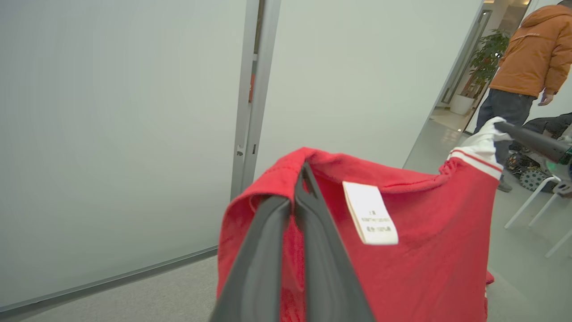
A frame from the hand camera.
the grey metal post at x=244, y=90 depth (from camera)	59.6 centimeters
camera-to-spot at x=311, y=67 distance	66.9 centimeters
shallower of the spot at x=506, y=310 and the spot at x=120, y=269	the spot at x=506, y=310
